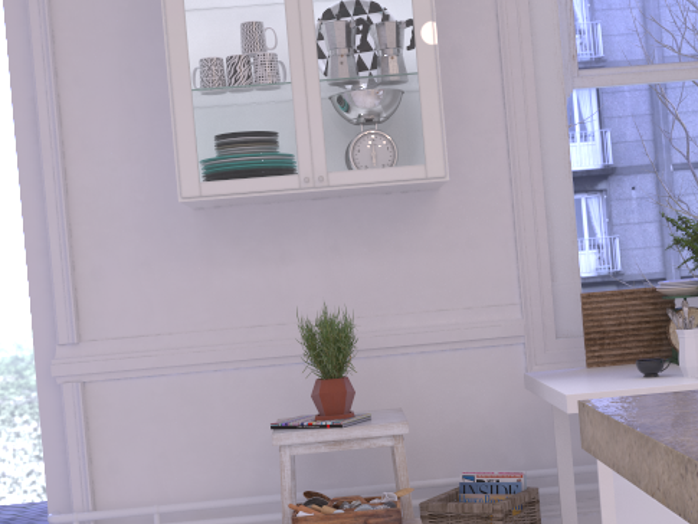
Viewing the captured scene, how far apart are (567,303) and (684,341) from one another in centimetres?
92

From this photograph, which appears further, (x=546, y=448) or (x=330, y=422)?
(x=546, y=448)

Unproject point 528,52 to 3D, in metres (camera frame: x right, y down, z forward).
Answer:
(0.61, -0.70, 4.29)

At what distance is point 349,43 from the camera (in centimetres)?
388

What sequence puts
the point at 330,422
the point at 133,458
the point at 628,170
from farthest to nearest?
the point at 628,170 → the point at 133,458 → the point at 330,422

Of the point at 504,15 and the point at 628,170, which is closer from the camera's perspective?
the point at 504,15

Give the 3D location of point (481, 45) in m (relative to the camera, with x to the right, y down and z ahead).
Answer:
(0.45, -0.73, 4.29)

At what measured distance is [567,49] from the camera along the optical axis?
4426 millimetres

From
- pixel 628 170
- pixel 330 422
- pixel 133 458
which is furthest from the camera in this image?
pixel 628 170

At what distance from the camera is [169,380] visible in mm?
4265

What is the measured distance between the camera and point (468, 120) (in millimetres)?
4283

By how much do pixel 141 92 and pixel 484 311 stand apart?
4.43 feet

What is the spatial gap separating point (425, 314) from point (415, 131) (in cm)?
69

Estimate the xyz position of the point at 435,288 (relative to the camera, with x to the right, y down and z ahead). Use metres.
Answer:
(0.29, 0.09, 4.28)

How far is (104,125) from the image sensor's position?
427 centimetres

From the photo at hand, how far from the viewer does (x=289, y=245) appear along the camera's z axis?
14.0 ft

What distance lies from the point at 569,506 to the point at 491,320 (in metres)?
0.68

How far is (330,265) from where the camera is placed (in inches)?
168

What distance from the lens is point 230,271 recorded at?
14.0 feet

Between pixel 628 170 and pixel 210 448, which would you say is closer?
pixel 210 448

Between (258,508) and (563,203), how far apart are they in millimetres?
1454

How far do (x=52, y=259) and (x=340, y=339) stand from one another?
1085 mm

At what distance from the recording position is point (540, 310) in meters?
4.27
